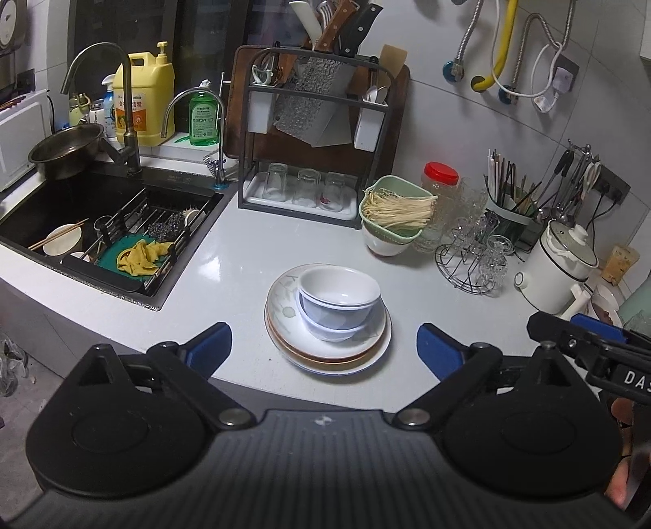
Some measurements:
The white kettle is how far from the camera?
0.550 m
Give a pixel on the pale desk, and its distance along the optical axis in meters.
(228, 244), 0.603 m
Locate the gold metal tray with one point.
No gold metal tray in this image
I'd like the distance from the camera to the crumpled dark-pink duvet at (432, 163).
Crumpled dark-pink duvet not visible
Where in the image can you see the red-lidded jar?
(442, 179)
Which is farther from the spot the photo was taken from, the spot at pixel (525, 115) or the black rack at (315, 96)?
The spot at pixel (525, 115)
